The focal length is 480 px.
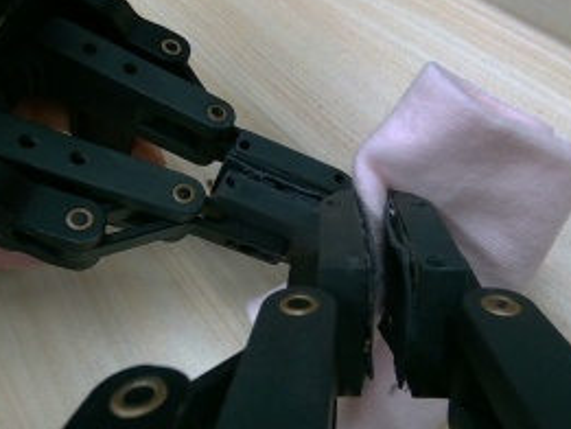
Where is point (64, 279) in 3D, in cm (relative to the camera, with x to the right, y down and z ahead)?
(-8.1, 2.4, 18.5)

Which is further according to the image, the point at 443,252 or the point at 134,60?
the point at 134,60

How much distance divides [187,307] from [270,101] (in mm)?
84

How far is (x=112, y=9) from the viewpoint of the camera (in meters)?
0.123

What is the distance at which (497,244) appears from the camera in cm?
9.0

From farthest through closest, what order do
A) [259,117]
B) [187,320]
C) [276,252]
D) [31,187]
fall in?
[259,117], [187,320], [276,252], [31,187]

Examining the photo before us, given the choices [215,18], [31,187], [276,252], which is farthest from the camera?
[215,18]

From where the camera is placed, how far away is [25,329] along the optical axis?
18.1 cm

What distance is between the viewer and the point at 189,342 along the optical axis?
0.517 feet

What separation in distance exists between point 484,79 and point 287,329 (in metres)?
0.136

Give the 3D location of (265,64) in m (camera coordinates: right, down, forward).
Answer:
(-0.008, -0.063, 0.198)

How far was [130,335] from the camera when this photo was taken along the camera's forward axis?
166 millimetres

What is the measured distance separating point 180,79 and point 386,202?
66mm

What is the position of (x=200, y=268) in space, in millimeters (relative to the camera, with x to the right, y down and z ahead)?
(-29, 18, 168)

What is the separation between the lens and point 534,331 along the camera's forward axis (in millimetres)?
60

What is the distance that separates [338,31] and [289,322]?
0.521ft

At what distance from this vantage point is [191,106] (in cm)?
12.3

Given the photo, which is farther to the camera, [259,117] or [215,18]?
[215,18]

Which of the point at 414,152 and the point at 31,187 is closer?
the point at 414,152

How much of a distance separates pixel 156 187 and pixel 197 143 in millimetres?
23

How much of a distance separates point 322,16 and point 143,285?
13.0cm

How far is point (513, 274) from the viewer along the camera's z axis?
94mm

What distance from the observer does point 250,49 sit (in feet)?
0.673
